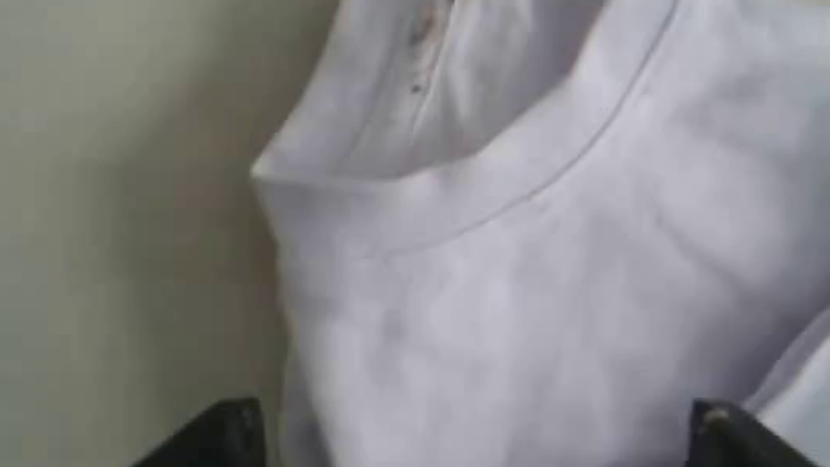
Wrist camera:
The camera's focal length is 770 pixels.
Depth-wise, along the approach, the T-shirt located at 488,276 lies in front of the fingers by 3 in.
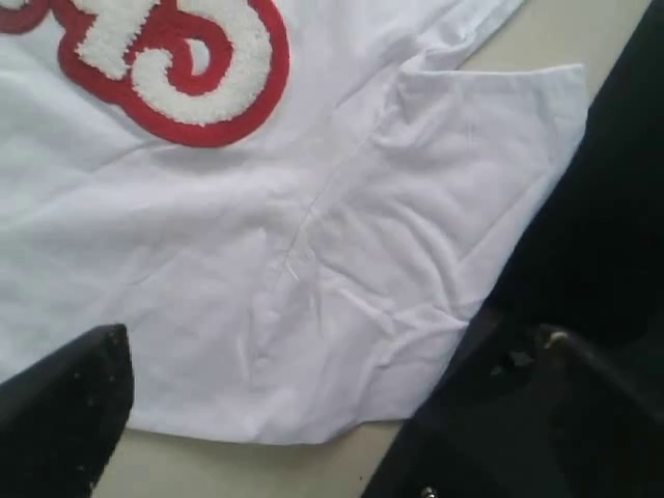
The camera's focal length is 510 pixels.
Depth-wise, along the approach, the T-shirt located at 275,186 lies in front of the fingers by 6 in.
